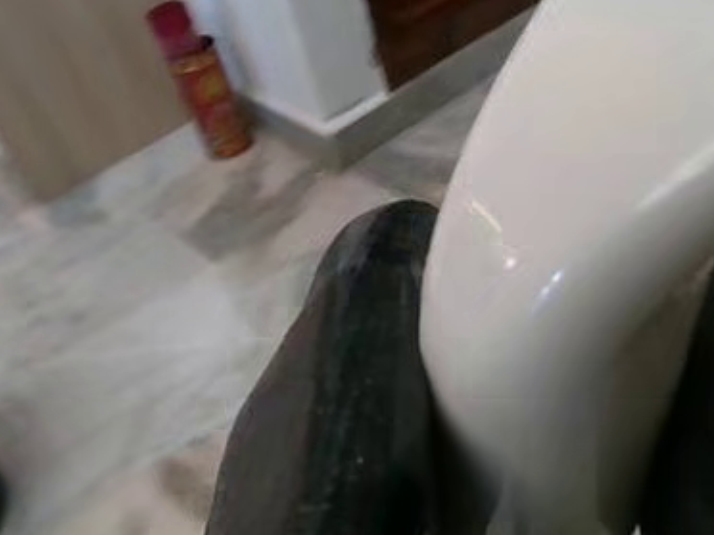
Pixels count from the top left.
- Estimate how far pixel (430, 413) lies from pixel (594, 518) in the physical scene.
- 19 mm
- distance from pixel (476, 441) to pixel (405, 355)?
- 9 mm
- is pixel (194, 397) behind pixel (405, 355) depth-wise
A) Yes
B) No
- A
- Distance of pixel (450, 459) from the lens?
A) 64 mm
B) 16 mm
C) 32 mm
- A
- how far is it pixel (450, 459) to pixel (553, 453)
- 8 mm
